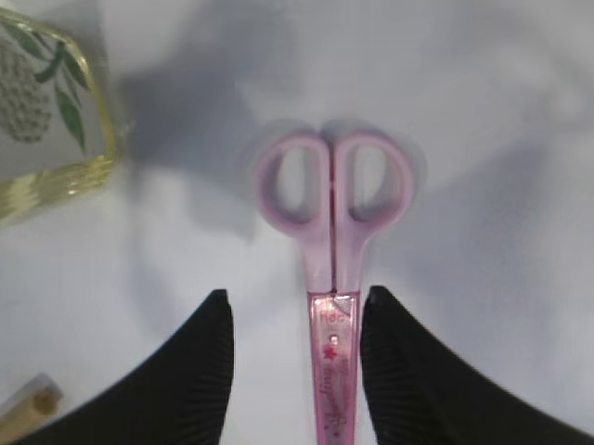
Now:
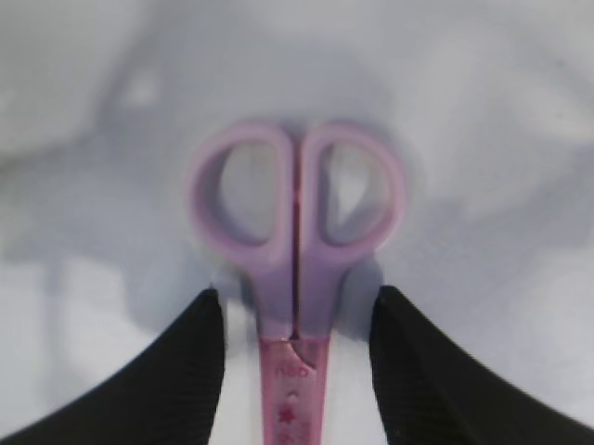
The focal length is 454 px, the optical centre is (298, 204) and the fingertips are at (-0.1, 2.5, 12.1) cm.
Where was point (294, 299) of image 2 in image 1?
[333, 261]
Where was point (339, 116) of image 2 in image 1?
[365, 122]
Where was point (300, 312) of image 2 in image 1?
[337, 271]
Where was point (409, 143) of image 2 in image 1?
[416, 145]
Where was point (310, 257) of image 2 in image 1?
[343, 230]
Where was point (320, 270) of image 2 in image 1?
[351, 239]
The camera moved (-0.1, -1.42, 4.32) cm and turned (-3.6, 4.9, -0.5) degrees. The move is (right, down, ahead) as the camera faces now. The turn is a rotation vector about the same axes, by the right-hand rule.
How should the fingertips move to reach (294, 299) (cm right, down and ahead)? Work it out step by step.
In image 1: (333, 261)
Lens distortion: small
Without the rotation = (333, 261) rotated by (3.6, -4.9, 0.5) degrees = (294, 232)
Shift in y = 232 - 299 = -67 px
Pixels from centre = 232 - 204 = 28 px
Depth = (focal length * move down - pixels from centre * move ahead) / shift = (454 * (-1.42) - 28 * 4.32) / (-67) = (-644.68 - 120.96) / (-67) = -765.64 / (-67) = 11.4 cm
Right of the camera = (x - centre x) * depth / focal length = (294 - 298) * 11.4 / 454 = -0.1 cm
Down from the camera = (y - centre y) * depth / focal length = (299 - 204) * 11.4 / 454 = 2.4 cm
From the fingertips = (right, down, depth) - fingertips = (-0.1, 2.4, 11.4) - (-0.1, 2.5, 12.1) = (0.0, -0.1, -0.7) cm
Between the fingers? yes
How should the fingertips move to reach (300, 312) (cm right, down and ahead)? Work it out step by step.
In image 1: (337, 271)
Lens distortion: small
Without the rotation = (337, 271) rotated by (3.6, -4.9, 0.5) degrees = (297, 242)
Shift in y = 242 - 312 = -70 px
Pixels from centre = 242 - 204 = 38 px
Depth = (focal length * move down - pixels from centre * move ahead) / shift = (454 * (-1.42) - 38 * 4.32) / (-70) = (-644.68 - 164.16) / (-70) = -808.84 / (-70) = 11.6 cm
Right of the camera = (x - centre x) * depth / focal length = (300 - 298) * 11.6 / 454 = 0.1 cm
Down from the camera = (y - centre y) * depth / focal length = (312 - 204) * 11.6 / 454 = 2.8 cm
From the fingertips = (right, down, depth) - fingertips = (0.1, 2.8, 11.6) - (-0.1, 2.5, 12.1) = (0.2, 0.3, -0.5) cm
Between the fingers? yes
